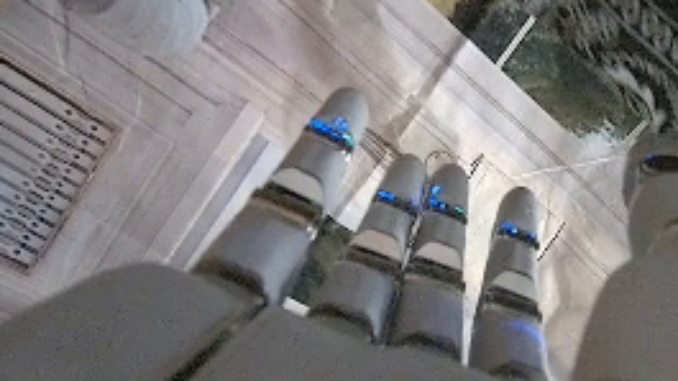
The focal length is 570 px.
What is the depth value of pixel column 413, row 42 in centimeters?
46.4
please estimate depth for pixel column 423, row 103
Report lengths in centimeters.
47.6
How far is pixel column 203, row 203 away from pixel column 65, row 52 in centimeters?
13.7
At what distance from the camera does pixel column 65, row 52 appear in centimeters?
49.2
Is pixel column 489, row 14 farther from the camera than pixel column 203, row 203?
no
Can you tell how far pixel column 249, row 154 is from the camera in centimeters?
51.3
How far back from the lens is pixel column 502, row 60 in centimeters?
46.3
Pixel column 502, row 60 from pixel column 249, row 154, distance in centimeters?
22.3
